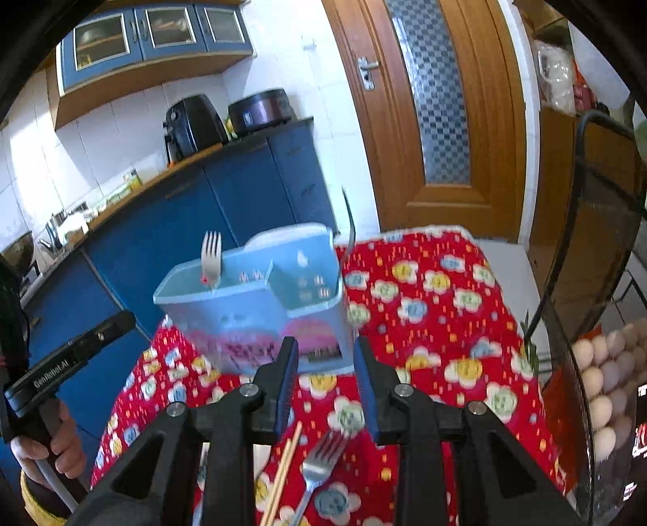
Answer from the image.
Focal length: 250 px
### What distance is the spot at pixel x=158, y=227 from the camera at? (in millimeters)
Around 584 millimeters.

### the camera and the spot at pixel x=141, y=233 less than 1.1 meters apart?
yes

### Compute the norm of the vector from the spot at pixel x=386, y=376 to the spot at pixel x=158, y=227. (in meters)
Just about 0.730 meters.

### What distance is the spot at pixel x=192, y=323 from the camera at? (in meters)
It's 0.221 meters away.

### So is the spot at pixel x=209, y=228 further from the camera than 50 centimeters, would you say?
yes

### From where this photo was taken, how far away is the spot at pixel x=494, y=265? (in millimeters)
About 1052 millimeters.

